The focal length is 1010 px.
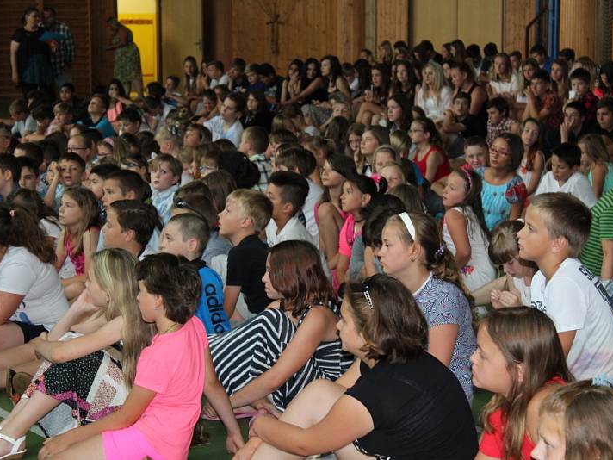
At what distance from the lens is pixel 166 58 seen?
67.5 ft

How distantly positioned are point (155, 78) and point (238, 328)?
16.5m

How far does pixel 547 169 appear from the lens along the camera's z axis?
837 centimetres

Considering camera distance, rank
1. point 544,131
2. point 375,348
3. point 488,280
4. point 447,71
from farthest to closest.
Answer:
point 447,71
point 544,131
point 488,280
point 375,348

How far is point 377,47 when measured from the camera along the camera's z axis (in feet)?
61.0

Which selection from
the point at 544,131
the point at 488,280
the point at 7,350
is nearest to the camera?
the point at 7,350

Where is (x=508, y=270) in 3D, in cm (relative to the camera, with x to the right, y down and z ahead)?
(100, 20, 500)

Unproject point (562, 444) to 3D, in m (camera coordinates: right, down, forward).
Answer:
(0.63, 0.53, 2.49)

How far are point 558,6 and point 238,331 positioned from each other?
13083 millimetres

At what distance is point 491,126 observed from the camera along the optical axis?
10811 mm

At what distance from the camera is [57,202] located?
8229 millimetres

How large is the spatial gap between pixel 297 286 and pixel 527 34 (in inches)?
523

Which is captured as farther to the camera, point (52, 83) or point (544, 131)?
point (52, 83)

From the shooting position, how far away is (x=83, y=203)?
629cm

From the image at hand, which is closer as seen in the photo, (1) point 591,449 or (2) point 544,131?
(1) point 591,449

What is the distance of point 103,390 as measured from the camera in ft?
14.0

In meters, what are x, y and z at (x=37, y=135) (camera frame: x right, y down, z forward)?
(-3.16, -1.11, 11.83)

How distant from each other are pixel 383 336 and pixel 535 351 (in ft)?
1.66

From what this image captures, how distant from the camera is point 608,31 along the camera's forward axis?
49.1 ft

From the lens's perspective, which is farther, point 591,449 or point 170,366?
point 170,366

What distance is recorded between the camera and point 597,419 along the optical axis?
2.43 meters

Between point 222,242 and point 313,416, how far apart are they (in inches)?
109

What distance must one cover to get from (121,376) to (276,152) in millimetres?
4226
